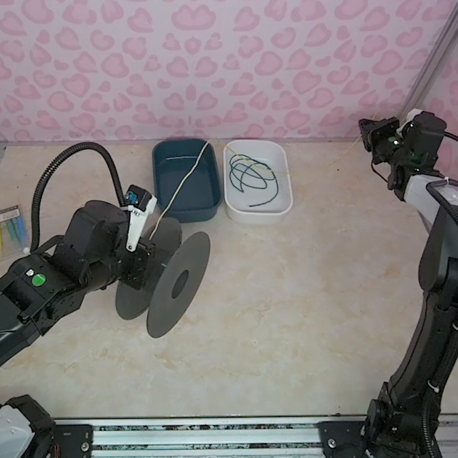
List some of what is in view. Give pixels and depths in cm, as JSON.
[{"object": "white plastic tray", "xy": [257, 184], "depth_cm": 112.0}, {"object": "dark green cable", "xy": [274, 175], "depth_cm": 115.0}, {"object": "right aluminium frame strut", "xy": [428, 79], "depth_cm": 107.8}]
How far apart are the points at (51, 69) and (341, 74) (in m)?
0.745
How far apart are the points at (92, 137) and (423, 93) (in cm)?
90.8
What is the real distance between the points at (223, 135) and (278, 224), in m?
0.335
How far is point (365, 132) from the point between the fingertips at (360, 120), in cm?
10.0
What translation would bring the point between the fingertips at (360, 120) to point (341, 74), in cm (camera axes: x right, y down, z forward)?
-0.6, -13.4, 9.9
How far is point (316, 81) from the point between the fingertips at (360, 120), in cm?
17.7
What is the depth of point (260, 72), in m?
1.098
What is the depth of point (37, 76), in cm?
109.7
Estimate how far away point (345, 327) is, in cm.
89.4
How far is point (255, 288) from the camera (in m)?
0.952
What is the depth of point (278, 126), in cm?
123.8
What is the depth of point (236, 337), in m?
0.878
